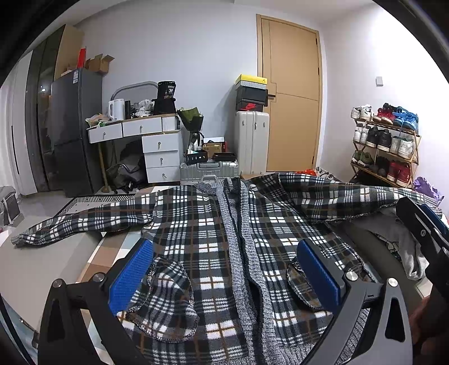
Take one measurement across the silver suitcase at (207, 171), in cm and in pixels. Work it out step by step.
True size ≈ 42.4 cm
Edge pixels: (180, 173), (238, 170)
Size in pixels = sqrt((238 - 180)^2 + (173 - 170)^2) = 58 px
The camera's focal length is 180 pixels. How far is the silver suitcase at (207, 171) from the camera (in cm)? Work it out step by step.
Depth = focal length * true size / size in pixels = 180 * 42.4 / 58 = 131.6 cm
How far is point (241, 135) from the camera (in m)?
1.371
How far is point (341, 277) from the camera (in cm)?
6.2
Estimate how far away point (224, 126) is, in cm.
173.3
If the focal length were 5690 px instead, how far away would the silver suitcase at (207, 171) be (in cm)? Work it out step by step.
Depth = focal length * true size / size in pixels = 5690 * 42.4 / 58 = 4159.6 cm
